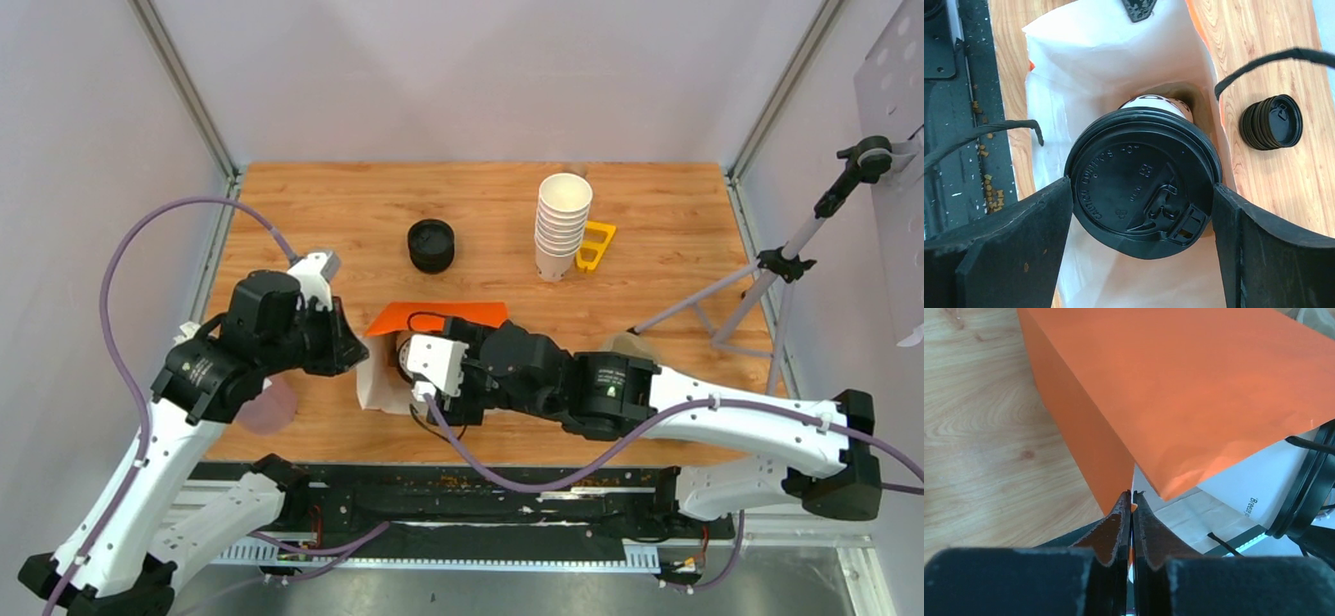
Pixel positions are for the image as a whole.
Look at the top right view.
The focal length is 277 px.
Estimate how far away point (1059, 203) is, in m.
0.13
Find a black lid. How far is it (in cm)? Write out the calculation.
Pixel: (1144, 180)
Edge pixels: (1121, 252), (1161, 108)
Size in pixels = √((1161 - 1121)² + (252 - 108)²) = 149 px
Real size ≈ 7.9 cm
Distance = focal length · real size / size in pixels = 277 · 7.9 / 149 = 14.7 cm
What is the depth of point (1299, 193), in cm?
57.2
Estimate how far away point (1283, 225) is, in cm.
8.5
